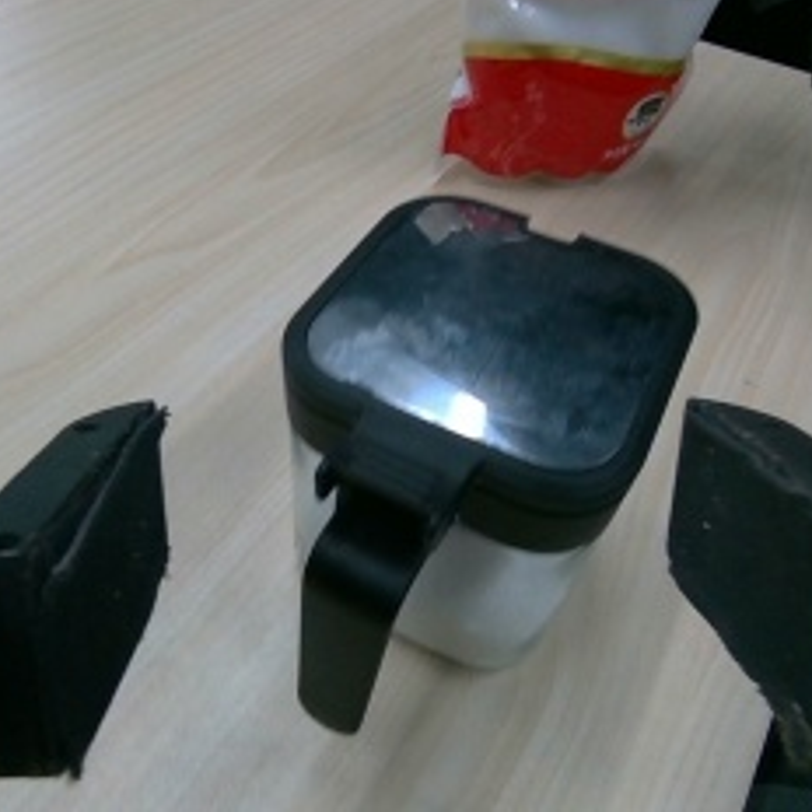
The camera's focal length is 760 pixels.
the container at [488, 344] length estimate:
119 mm.
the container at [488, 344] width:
64 mm.
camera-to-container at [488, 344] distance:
151 mm.
